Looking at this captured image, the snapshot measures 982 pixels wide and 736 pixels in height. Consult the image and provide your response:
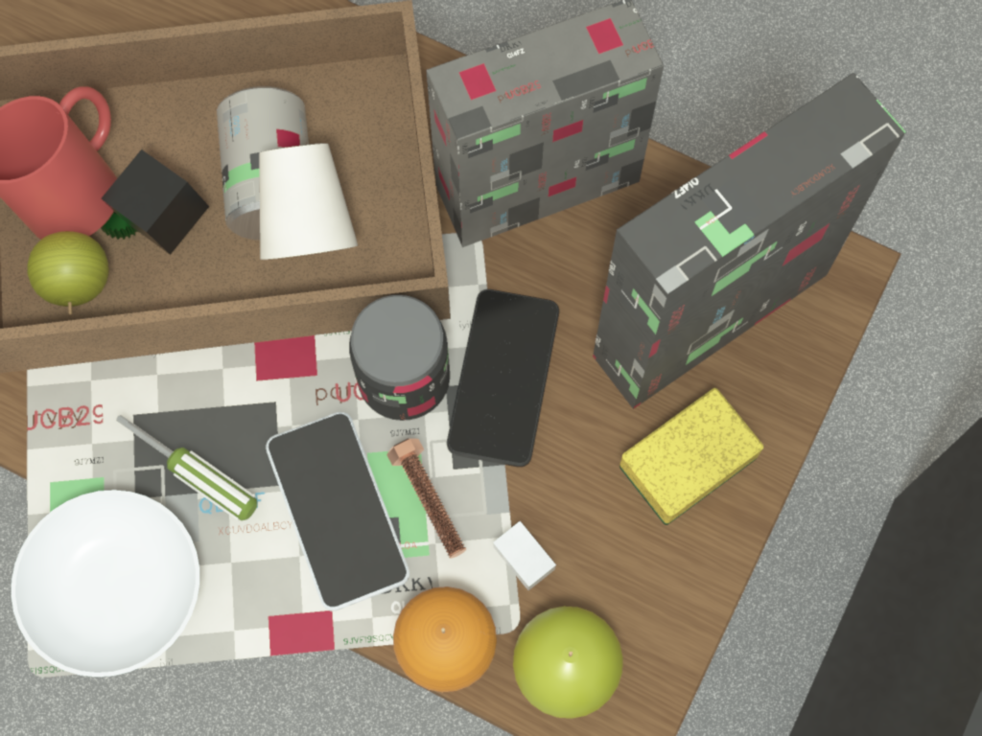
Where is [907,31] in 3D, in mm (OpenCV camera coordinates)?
(563, -455, 2113)

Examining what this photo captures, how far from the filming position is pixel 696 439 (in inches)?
48.73

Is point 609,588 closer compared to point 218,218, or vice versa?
point 609,588

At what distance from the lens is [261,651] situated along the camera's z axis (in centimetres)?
122.1

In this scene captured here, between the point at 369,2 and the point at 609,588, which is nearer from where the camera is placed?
the point at 609,588

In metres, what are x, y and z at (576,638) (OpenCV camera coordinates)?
(0.063, 0.199, 1.150)

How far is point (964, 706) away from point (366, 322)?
20.15 inches

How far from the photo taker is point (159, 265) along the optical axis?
1.319 meters

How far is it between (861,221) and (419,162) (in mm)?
868

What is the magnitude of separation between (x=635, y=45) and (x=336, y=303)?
1.008 ft

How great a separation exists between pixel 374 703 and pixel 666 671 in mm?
696

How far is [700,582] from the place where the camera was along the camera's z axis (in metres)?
1.238

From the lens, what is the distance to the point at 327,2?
140.1 cm

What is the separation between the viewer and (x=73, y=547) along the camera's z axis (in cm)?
123.8

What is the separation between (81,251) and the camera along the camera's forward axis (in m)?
1.257

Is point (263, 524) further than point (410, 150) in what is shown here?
No

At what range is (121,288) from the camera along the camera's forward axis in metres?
1.312
